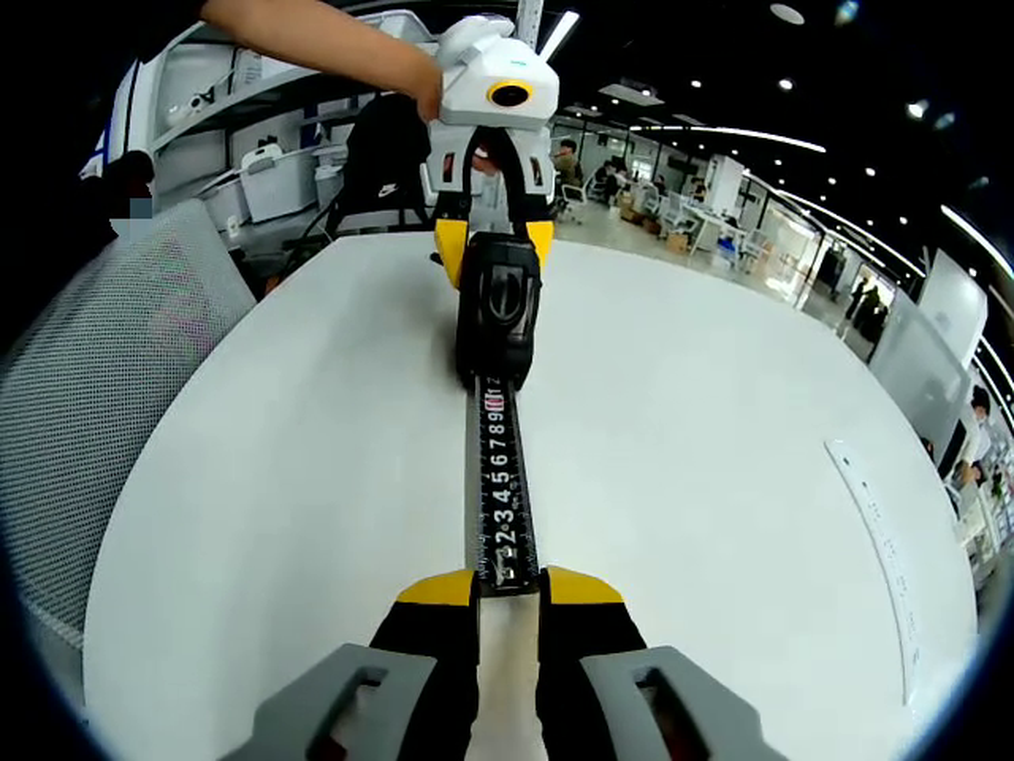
(1) I want the one farther from the camera, the blade or the case. Return JSON.
Solution: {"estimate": "case"}
(2) What's the minimum gripper opening that fits around the case in meters? Return JSON.
Solution: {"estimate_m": 0.045}
